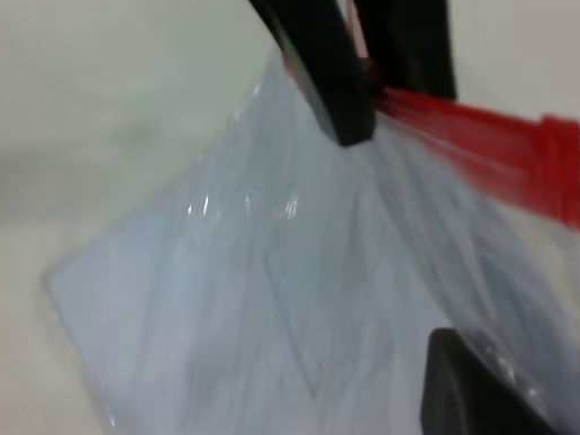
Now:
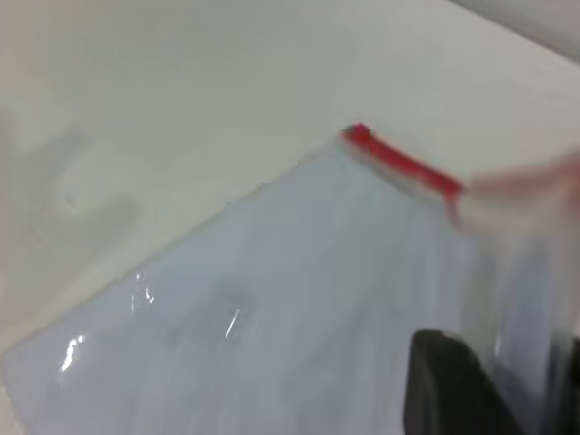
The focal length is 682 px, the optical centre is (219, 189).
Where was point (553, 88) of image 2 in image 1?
out of view
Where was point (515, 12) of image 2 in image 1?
out of view
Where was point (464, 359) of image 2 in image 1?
on the gripper
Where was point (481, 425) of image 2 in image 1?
on the gripper
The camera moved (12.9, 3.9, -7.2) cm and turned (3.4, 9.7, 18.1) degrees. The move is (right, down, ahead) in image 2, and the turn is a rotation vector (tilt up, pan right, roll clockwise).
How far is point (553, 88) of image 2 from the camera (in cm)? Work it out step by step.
Same point in image 1: out of view, so can't triangulate
Depth by eye ≈ 37.5 cm
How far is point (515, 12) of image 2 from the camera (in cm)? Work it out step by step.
Same point in image 1: out of view, so can't triangulate
Depth by eye ≈ 43.8 cm
